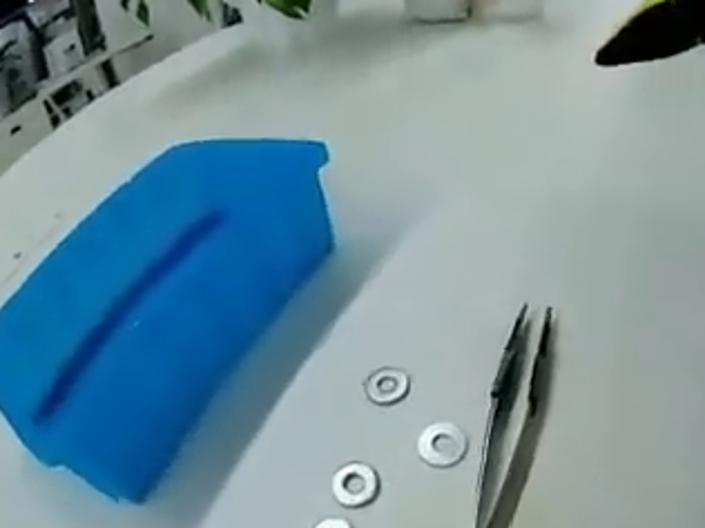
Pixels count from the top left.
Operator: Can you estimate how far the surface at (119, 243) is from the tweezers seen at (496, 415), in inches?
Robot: 8.6 in
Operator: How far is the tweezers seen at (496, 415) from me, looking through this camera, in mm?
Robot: 145 mm
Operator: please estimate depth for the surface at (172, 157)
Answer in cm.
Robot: 26.3 cm
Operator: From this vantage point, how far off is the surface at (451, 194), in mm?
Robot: 254 mm
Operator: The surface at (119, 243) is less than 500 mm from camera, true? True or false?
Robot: true
